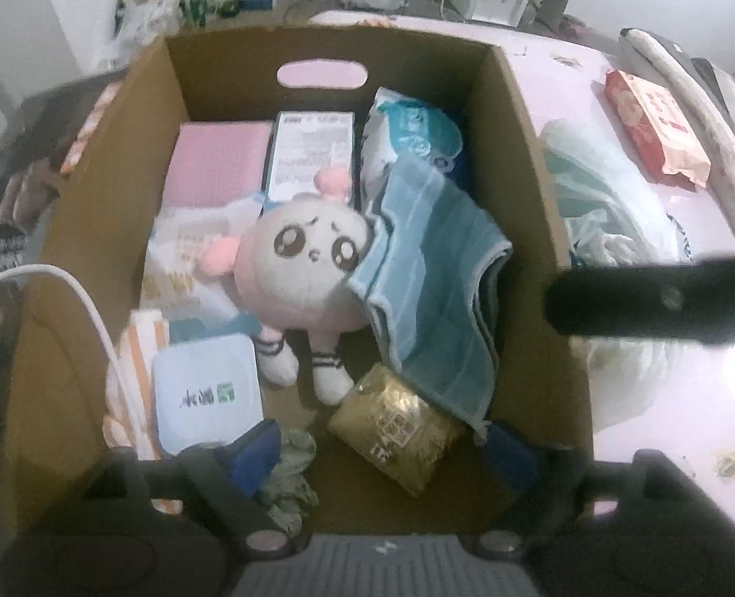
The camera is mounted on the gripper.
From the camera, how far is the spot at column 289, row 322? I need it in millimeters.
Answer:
Close to 229 mm.
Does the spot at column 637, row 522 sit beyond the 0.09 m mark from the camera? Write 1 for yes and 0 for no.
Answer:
0
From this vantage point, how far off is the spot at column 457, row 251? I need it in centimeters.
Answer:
Looks like 23.9 cm.
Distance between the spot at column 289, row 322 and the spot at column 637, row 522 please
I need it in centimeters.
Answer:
About 20.3 cm apart.
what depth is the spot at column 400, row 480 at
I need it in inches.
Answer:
It's roughly 8.6 in from the lens.
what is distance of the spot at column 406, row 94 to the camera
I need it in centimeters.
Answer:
It's about 31.6 cm away.
